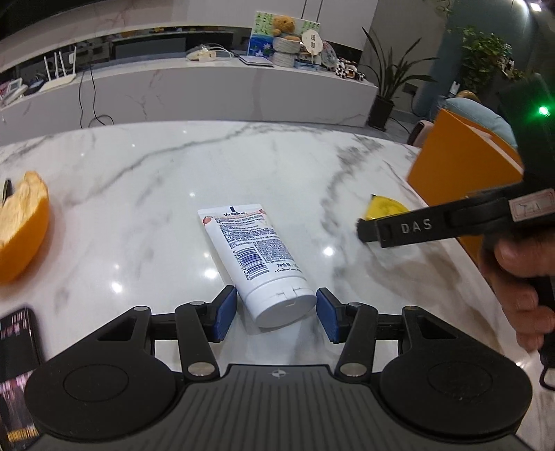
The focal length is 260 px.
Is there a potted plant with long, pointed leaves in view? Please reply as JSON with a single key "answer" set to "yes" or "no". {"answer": "yes"}
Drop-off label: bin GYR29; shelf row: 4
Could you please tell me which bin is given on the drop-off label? GYR29
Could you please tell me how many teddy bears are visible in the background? One
the depth at the marble table at (173, 167) in centimetres? Return JSON. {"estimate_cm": 25.7}
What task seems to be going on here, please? Picking up a white tube
